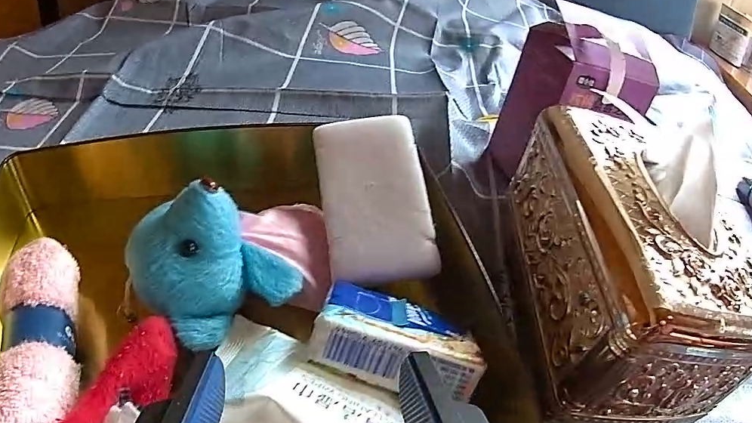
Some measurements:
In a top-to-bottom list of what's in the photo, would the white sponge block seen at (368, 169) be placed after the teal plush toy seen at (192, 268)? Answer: no
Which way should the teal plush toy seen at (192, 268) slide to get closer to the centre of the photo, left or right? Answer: right
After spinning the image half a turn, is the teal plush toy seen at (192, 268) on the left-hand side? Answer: no
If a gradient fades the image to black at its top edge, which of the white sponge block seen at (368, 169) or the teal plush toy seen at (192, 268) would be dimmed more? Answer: the white sponge block
